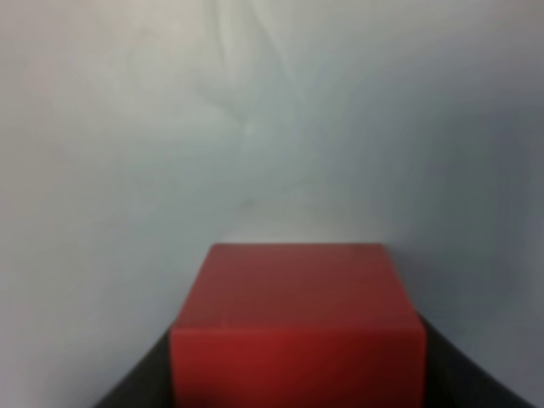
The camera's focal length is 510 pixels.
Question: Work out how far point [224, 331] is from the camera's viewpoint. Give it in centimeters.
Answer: It's about 8.9 cm away.

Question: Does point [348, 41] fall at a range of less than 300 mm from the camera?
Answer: Yes

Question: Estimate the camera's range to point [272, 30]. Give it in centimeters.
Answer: About 11.0 cm.

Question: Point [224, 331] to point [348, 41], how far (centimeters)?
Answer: About 6.6 cm, straight-line.

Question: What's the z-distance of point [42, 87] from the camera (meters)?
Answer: About 0.113 m.

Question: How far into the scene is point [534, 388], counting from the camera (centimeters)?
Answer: Maybe 9.3 cm.

